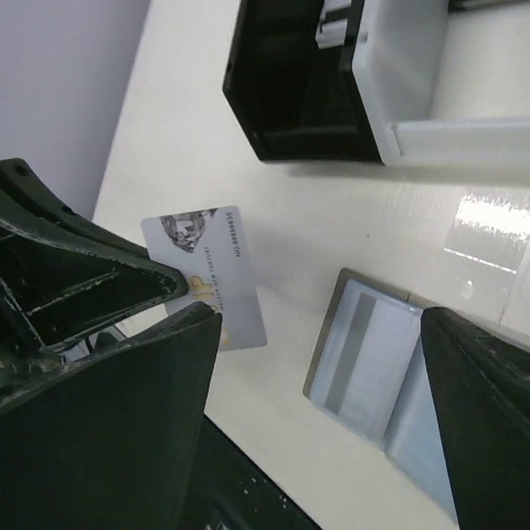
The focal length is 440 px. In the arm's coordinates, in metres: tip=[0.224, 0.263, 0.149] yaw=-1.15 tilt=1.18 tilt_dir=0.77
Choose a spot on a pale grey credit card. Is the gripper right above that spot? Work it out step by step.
Pale grey credit card: at (202, 243)
Where the gripper would land: (476, 328)
Gap right in the picture ≈ -0.100 m
Gap up in the picture ≈ 0.044 m
Picture right, in the arm's axes = (cos(yaw), sin(yaw)) = (cos(-1.15), sin(-1.15)) = (0.408, -0.913)
Picture up, in the arm's axes = (-sin(yaw), cos(yaw)) = (0.913, 0.408)
Move = gap right × picture right + gap up × picture up = -0.100 × (0.408, -0.913) + 0.044 × (0.913, 0.408) = (-0.001, 0.109) m
Target = tip + move = (0.224, 0.263) + (-0.001, 0.109) = (0.223, 0.372) m
Distance to move = √((-0.001)² + 0.109²) = 0.109 m
Lined up (within 0.02 m)? 0.109 ≥ 0.02, so no
